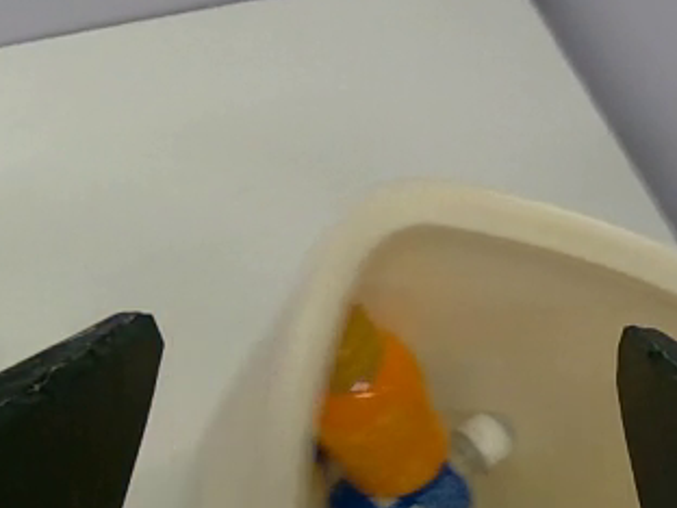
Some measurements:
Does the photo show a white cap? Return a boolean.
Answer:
true
